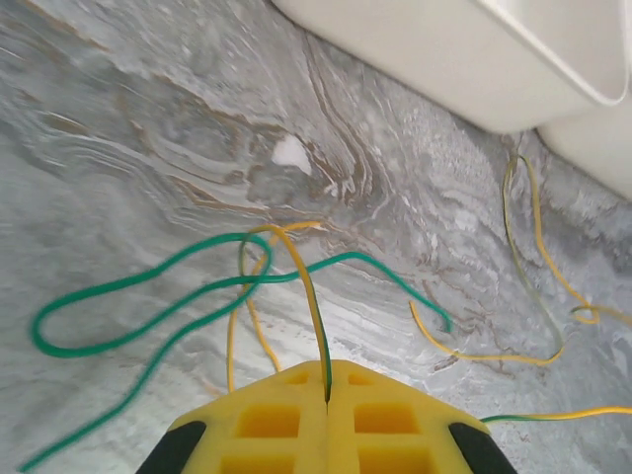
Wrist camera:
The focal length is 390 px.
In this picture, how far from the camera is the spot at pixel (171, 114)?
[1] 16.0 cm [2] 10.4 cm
1

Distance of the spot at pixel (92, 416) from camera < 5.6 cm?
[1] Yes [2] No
2

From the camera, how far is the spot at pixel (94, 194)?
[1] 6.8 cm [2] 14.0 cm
2

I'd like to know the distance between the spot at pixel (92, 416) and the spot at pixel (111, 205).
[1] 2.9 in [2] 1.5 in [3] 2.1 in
1

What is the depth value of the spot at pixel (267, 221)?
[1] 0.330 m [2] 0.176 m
2

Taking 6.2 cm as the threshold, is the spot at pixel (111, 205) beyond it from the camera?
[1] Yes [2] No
1

